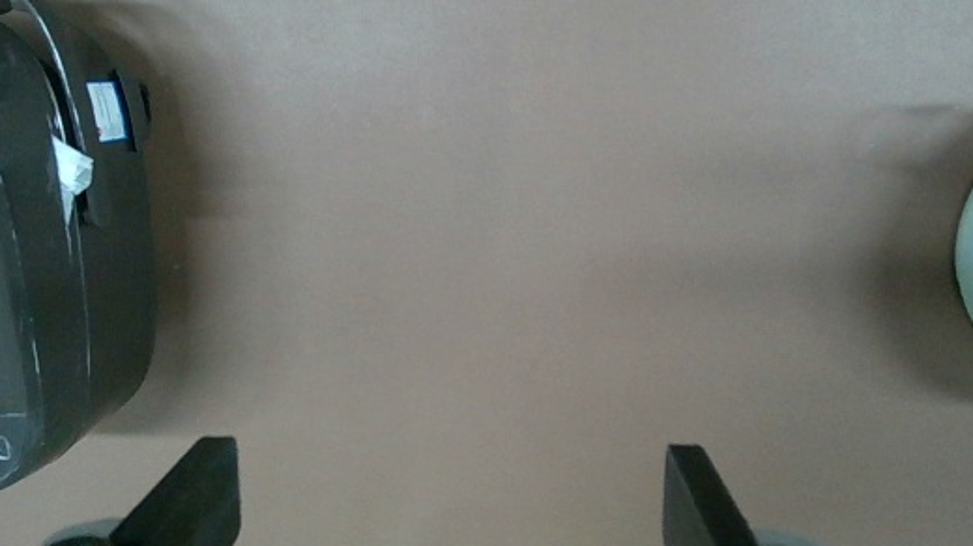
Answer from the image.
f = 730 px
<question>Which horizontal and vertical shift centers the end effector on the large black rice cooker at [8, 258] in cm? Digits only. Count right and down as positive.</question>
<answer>(-30.9, -0.4)</answer>
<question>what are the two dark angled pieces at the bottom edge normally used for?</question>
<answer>gripping and holding things</answer>
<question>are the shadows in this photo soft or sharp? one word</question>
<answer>soft</answer>
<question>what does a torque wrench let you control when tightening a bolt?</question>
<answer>how much turning force is applied</answer>
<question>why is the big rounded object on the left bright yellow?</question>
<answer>it isn't yellow, it's a dark black or grey colour.</answer>
